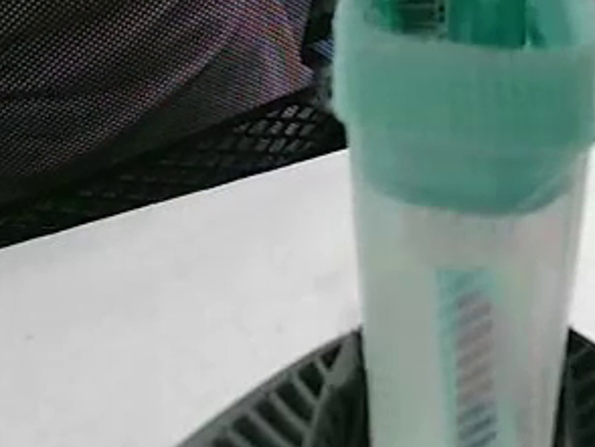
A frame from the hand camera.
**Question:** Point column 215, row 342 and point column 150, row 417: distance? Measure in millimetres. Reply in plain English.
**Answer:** Approximately 49mm.

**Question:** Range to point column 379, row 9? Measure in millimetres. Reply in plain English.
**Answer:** About 103mm from the camera.

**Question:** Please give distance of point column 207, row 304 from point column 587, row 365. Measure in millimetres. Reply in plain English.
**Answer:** 338mm or so.

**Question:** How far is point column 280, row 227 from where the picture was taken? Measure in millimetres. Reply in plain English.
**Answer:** Roughly 505mm.

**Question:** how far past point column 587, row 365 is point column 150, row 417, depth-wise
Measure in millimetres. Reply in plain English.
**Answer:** by 262mm

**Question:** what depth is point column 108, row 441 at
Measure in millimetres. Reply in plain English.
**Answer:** About 382mm.

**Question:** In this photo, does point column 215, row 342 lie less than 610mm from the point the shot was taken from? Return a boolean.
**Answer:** True

